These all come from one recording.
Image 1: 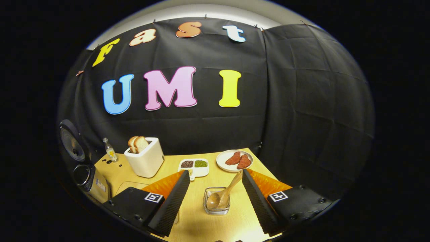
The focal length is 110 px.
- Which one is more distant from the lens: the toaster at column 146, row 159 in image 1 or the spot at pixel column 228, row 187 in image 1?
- The toaster at column 146, row 159 in image 1.
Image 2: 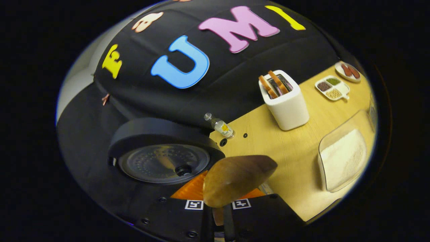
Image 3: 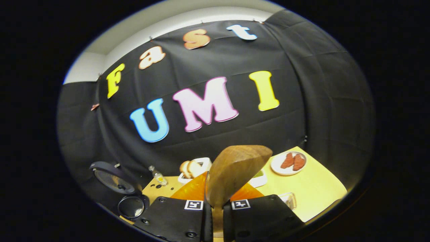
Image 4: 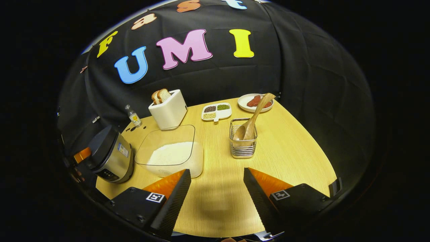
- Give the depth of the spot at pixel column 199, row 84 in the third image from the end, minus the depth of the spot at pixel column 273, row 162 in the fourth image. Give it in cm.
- 27.9 centimeters.
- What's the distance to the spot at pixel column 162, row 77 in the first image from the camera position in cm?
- 59.4 centimeters.
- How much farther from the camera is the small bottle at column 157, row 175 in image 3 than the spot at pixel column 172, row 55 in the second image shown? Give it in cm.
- 11.2 centimeters.
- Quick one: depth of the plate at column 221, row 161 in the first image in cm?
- 56.8 centimeters.
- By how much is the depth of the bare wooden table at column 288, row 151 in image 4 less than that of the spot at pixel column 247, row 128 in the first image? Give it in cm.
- 58.3 centimeters.
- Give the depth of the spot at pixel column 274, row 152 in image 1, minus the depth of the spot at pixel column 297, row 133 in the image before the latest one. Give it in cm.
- 11.9 centimeters.
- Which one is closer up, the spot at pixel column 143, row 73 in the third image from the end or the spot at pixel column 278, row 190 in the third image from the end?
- The spot at pixel column 278, row 190 in the third image from the end.
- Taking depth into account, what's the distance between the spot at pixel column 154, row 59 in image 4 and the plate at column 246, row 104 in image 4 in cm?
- 73.3 centimeters.
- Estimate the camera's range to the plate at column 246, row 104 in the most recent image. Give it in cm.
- 59.9 centimeters.
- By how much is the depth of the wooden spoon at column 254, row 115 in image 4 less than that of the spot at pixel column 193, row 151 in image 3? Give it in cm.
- 41.1 centimeters.
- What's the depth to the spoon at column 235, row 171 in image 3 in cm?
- 6.0 centimeters.
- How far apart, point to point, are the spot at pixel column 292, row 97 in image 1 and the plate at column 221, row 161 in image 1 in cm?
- 72.7 centimeters.
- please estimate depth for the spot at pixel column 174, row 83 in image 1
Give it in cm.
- 63.2 centimeters.
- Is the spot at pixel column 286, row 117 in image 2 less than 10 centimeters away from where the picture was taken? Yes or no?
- No.
